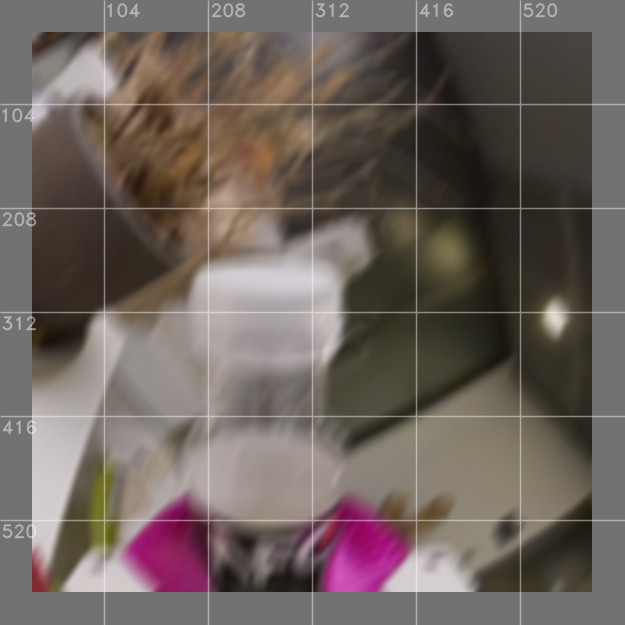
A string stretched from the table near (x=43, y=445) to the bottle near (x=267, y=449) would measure 35.8 centimetres.
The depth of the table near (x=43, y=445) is 32.3 centimetres.
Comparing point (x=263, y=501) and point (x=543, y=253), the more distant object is point (x=543, y=253).
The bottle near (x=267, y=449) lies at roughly 9.0 centimetres from the camera.
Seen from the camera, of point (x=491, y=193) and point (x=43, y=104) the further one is point (x=491, y=193).
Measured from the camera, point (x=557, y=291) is 259.0 centimetres away.
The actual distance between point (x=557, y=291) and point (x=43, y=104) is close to 307.8 centimetres.
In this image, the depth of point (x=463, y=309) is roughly 348.6 centimetres.
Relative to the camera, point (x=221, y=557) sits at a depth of 9.4 centimetres.
